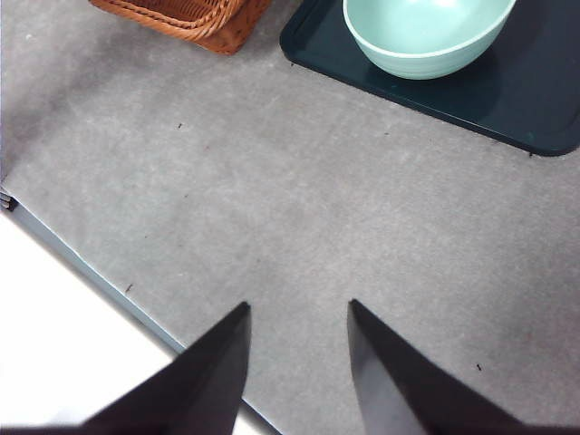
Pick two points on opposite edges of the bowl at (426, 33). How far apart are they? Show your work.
Physical size: about 9.3 cm
Edges: (354, 39), (494, 39)
Apparent size = 494 - 354 = 140 px
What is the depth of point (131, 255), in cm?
35.9
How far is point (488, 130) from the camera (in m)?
0.30
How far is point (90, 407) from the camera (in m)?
0.32
